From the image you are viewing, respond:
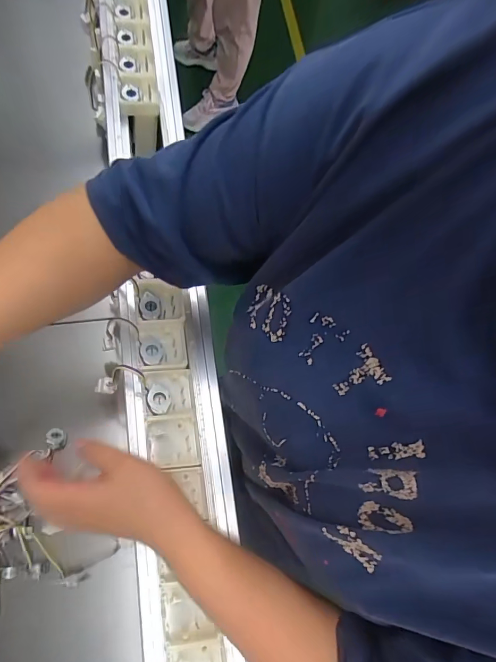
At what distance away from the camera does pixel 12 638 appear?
1.972ft

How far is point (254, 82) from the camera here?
70.78 inches

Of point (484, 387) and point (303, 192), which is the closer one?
point (484, 387)

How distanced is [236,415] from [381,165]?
8.94 inches

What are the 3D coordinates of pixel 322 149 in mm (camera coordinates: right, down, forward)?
(33, -87, 224)

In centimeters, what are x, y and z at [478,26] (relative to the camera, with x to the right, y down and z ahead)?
(8.7, -11.7, 19.9)

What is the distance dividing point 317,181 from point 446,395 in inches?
5.05

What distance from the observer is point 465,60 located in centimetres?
19.7

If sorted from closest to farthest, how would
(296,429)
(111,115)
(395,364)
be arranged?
1. (395,364)
2. (296,429)
3. (111,115)

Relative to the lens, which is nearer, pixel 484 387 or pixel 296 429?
pixel 484 387

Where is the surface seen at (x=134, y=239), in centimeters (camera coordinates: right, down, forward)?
(-9.1, -6.5, 29.9)

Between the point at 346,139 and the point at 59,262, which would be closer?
the point at 346,139

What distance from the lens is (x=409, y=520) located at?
212mm

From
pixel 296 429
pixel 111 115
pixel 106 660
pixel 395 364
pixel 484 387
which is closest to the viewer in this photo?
pixel 484 387

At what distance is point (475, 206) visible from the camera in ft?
0.645

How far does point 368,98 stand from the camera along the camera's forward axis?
20.7 centimetres

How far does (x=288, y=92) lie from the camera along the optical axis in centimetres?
24.3

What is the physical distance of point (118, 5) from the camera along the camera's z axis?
0.614 meters

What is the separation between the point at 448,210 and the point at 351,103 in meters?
0.067

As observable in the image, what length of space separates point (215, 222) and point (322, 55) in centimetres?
9.9

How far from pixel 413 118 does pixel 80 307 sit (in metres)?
0.256

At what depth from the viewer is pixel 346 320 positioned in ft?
0.797

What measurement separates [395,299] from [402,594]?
15.7cm
